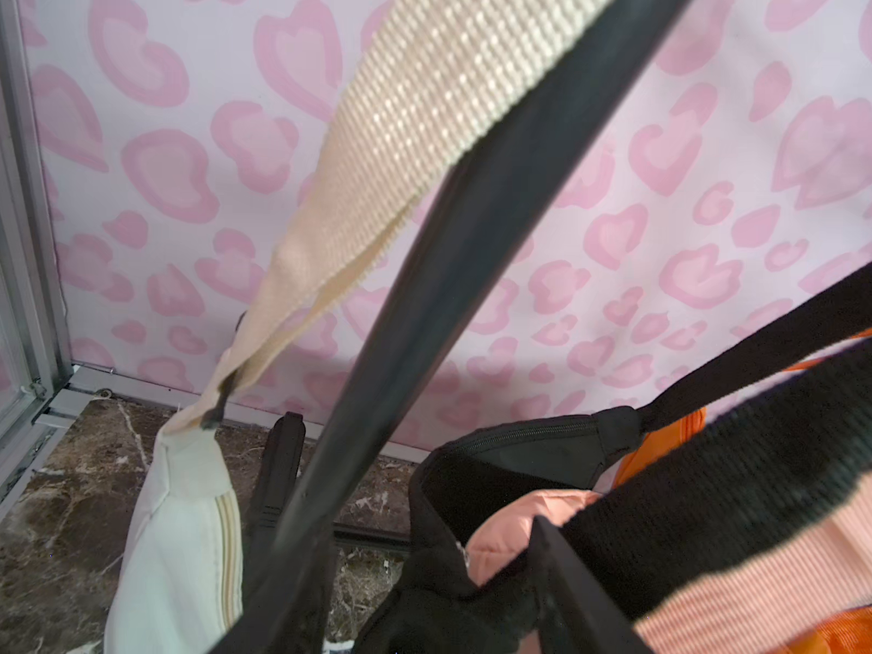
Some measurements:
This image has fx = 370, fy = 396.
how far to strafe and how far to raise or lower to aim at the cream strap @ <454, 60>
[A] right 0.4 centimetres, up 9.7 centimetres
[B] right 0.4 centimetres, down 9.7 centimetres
[A] right 0.4 centimetres, up 9.7 centimetres

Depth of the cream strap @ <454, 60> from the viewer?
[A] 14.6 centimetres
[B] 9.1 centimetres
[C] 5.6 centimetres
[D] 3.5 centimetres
[C] 5.6 centimetres

